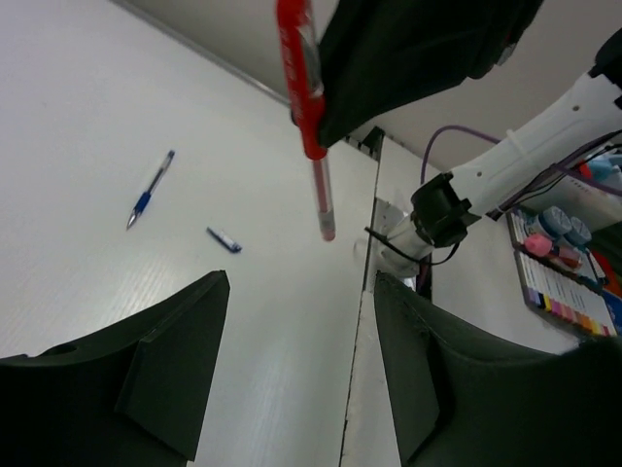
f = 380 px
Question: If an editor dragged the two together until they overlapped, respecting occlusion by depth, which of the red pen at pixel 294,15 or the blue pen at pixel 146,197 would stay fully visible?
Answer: the red pen

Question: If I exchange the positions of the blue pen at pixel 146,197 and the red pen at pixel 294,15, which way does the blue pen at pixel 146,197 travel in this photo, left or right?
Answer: right

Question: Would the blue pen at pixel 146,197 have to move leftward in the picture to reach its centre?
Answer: no

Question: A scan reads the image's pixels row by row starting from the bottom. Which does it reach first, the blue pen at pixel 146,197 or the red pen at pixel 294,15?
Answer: the blue pen

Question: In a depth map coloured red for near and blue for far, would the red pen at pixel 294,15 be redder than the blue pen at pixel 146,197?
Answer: yes

